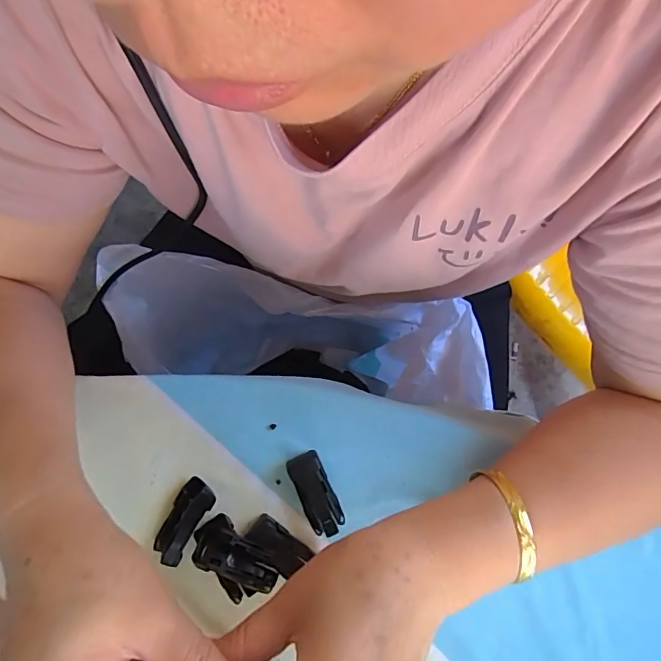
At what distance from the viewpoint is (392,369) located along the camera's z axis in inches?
19.83

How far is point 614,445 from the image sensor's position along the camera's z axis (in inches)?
9.60

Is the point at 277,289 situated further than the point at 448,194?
Yes

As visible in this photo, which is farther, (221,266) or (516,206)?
(221,266)

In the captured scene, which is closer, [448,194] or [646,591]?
[448,194]

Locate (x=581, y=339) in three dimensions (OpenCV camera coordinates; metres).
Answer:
(0.404, 0.015, 0.749)

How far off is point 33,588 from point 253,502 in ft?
0.415

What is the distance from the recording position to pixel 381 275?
30.6cm

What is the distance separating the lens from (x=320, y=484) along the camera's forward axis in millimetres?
278

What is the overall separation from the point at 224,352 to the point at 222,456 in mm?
356

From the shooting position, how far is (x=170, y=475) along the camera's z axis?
0.288 meters

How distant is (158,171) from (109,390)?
5.64 inches

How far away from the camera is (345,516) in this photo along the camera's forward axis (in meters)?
0.276

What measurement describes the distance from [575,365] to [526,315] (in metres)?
0.111

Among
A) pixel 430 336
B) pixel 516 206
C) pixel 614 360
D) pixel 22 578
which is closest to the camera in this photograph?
pixel 22 578

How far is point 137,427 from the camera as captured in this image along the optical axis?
11.61 inches

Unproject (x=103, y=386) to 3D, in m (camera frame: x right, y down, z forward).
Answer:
(-0.146, 0.036, 0.298)

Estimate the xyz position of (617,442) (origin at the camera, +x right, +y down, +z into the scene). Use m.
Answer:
(0.151, 0.059, 0.245)

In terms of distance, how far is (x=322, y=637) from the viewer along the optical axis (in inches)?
6.90

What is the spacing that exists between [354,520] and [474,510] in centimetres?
7.8

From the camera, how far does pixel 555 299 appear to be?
30.55 inches

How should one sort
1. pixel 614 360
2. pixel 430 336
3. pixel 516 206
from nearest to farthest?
pixel 516 206 < pixel 614 360 < pixel 430 336

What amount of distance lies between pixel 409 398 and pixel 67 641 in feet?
1.167
